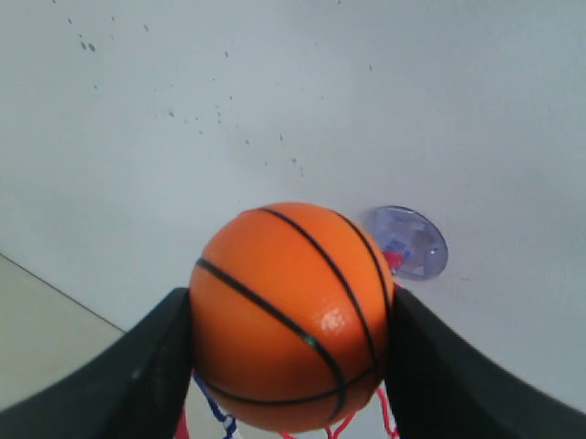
> How far is the spot at (137, 375) from where the picture was taken?
A. 17.8 cm
B. 11.6 cm
C. 27.2 cm
D. 7.6 cm
D
> Estimate the true distance between the suction cup located at (407, 241) and the spot at (184, 236).
A. 11.4 cm
B. 18.4 cm
B
> how far away is the suction cup located at (407, 241) from the camera in this shot
A. 11.3 cm
B. 21.9 cm
B
> How far does the camera sit from the spot at (134, 182)?
A. 20.3 cm
B. 11.8 cm
C. 34.8 cm
D. 6.9 cm
C
> which one is more distant the spot at (313, 333) or the spot at (558, 72)
A. the spot at (558, 72)
B. the spot at (313, 333)
A
> In this picture, how far from the camera is the spot at (184, 236)?
A. 70.1 cm
B. 34.2 cm
B
> distance from camera to the spot at (554, 414)?
A. 14.7 cm
B. 6.8 cm
C. 3.1 cm
D. 32.0 cm
B
